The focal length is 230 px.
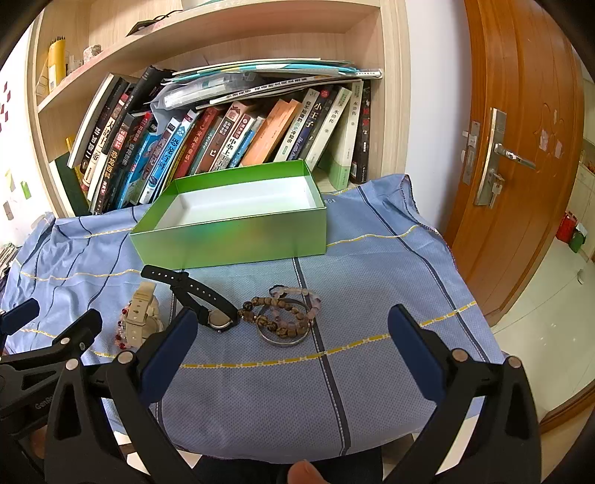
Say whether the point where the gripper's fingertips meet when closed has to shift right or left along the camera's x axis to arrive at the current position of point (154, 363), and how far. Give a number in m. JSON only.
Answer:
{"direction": "left", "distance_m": 0.051}

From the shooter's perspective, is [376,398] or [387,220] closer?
[376,398]

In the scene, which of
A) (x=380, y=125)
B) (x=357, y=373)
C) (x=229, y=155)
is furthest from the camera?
(x=229, y=155)

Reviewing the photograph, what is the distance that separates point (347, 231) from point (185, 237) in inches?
9.37

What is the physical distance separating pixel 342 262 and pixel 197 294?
0.609 ft

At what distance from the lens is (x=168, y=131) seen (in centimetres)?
37.0

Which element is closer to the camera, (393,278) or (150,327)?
(150,327)

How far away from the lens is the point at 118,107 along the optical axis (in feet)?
1.022

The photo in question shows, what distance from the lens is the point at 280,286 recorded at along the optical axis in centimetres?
27.6

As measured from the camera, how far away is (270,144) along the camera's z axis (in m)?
0.406

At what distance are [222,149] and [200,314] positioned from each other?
0.315 m

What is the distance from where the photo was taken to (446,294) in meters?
0.229

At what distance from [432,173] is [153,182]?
25.40 inches

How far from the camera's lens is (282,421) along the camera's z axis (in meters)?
0.148

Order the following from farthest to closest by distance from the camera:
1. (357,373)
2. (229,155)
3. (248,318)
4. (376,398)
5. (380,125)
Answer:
(229,155), (380,125), (248,318), (357,373), (376,398)

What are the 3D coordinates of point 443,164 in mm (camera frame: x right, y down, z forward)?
(358, -188, 440)

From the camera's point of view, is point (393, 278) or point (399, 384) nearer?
point (399, 384)

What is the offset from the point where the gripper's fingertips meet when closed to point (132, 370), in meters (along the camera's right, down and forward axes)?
(-0.058, 0.008, -0.073)

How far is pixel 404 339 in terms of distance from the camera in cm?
8.7

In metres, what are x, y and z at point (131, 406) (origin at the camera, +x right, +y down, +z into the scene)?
(-0.046, 0.047, 0.040)

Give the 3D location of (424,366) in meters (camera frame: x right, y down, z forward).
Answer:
(0.049, 0.047, 0.067)

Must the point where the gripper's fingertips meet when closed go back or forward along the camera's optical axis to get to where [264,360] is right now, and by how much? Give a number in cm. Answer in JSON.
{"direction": "forward", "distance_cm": 7.0}

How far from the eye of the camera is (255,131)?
39.6cm

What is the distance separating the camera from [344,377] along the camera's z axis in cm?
17.6

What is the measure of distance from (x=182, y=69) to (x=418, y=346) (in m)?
0.687

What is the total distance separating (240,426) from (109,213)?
509 mm

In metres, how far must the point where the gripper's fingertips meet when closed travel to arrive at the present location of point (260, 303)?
0.127
